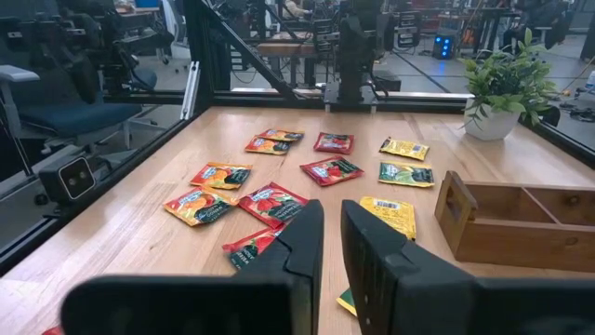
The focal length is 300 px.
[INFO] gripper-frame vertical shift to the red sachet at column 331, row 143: 9.8 cm down
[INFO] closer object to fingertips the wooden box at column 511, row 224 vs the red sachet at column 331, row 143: wooden box
